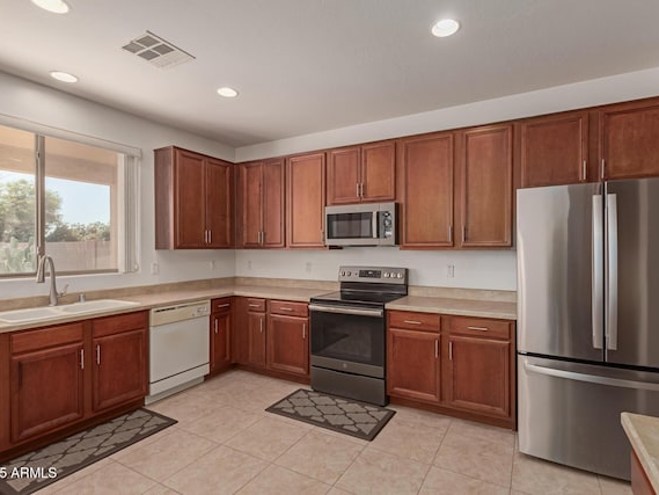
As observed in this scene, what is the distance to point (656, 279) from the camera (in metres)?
1.90

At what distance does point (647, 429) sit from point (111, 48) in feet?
10.7

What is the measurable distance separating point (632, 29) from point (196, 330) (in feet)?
13.4

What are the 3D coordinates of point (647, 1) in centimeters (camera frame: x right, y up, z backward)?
(170, 131, -181)

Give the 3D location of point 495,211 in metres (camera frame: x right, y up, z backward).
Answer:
(1.36, 0.29, -2.84)

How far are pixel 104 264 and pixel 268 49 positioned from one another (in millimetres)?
2562

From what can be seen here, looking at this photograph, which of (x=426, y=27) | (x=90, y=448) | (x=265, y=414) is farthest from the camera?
(x=265, y=414)

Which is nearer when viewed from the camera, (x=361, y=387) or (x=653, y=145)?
(x=653, y=145)

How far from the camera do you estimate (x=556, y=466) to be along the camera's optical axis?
85.9 inches

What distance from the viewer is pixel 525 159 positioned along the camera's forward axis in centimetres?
269

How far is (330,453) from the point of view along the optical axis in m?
2.39

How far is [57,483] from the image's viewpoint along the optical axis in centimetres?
214

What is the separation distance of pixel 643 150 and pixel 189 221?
3.94 meters

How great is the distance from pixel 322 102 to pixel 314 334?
7.12 ft

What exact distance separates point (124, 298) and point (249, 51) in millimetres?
2566

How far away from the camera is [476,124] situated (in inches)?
124

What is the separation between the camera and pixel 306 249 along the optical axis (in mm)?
4126

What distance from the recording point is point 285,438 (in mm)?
2589

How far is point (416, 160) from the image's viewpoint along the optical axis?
3.21 meters

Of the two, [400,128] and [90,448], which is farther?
[400,128]

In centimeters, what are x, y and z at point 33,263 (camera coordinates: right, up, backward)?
(-240, -13, -299)

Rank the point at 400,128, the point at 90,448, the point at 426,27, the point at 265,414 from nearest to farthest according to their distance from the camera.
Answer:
the point at 426,27 < the point at 90,448 < the point at 265,414 < the point at 400,128
